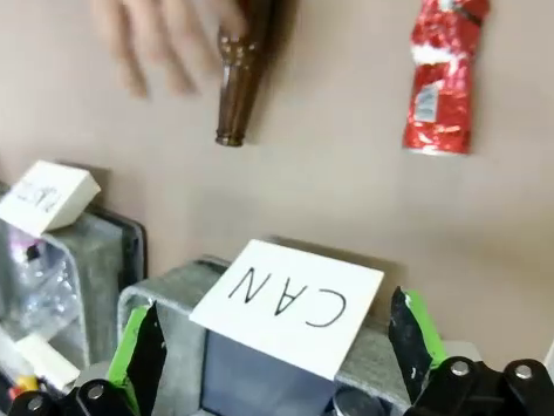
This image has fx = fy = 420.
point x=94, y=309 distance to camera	425 millimetres
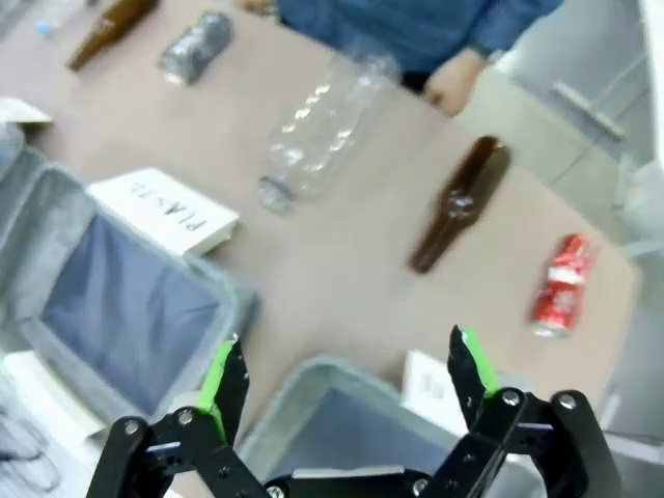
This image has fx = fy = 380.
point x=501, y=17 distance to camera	415 millimetres
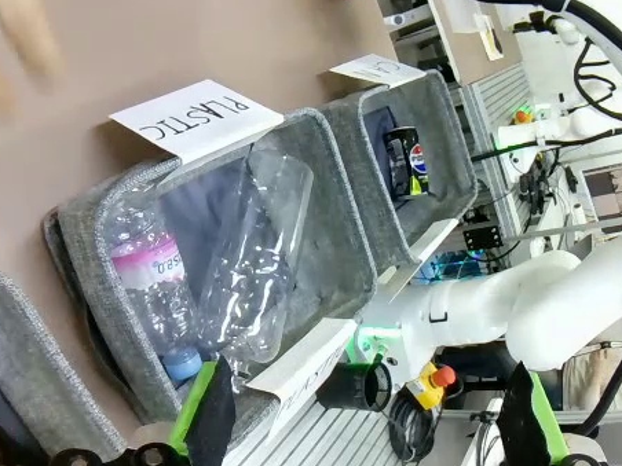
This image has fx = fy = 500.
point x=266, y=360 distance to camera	491 millimetres
